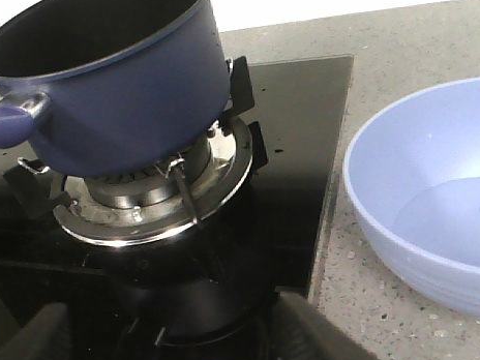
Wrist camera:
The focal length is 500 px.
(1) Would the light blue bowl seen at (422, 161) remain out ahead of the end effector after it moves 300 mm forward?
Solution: No.
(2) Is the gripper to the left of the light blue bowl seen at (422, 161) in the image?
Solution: Yes.
